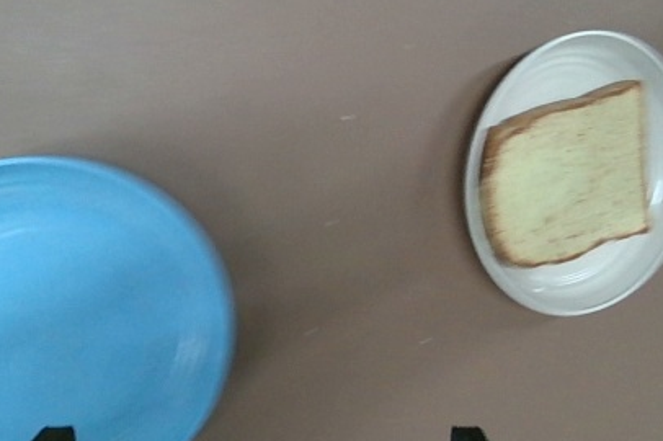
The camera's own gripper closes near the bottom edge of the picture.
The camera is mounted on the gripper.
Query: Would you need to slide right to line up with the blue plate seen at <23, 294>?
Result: no
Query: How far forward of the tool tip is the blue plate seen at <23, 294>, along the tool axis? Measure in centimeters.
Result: 17.4 centimeters
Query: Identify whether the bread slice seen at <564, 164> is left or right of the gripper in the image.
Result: right
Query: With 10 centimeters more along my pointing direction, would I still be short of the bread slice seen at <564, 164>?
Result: yes
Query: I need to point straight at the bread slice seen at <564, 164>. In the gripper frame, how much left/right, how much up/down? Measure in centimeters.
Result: 19.1 centimeters right; 6.2 centimeters up
